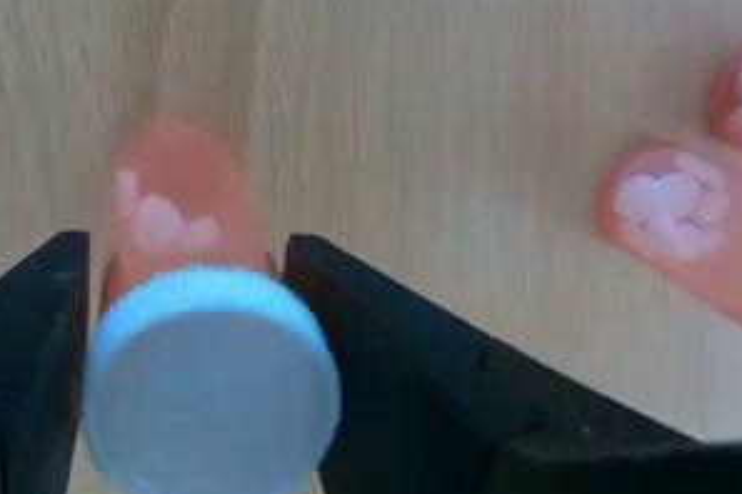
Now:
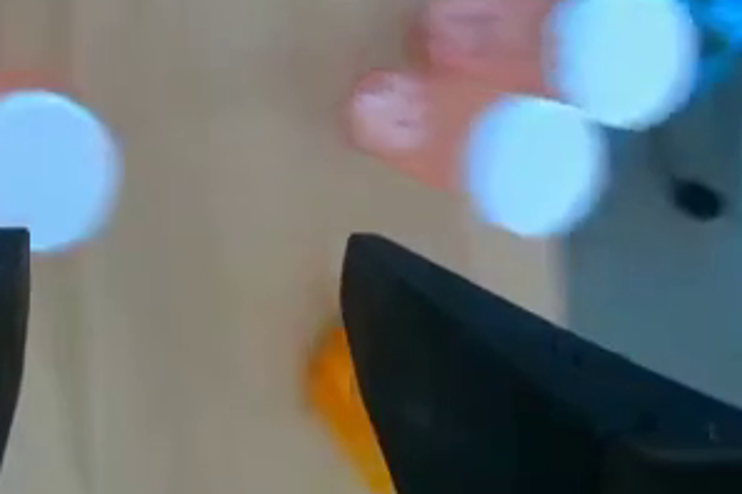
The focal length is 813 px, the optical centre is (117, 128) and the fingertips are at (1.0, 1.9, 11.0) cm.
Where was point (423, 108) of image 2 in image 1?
[722, 204]
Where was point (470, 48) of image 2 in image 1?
out of view
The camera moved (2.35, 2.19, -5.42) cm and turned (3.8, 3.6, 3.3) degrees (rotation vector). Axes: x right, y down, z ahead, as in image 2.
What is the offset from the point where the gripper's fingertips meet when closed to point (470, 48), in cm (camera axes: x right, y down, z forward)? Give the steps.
In image 1: out of view, so can't triangulate
Estimated depth ≈ 18.8 cm
Right of the camera = (x - centre x) · depth / focal length = (470 - 117) · 18.8 / 813 = 8.2 cm
Down from the camera = (y - centre y) · depth / focal length = (48 - 128) · 18.8 / 813 = -1.8 cm
Offset = (right, down, depth) - fingertips = (8.2, -1.8, 18.8) - (1.0, 1.9, 11.0) = (7.2, -3.7, 7.8) cm
Between the fingers? no
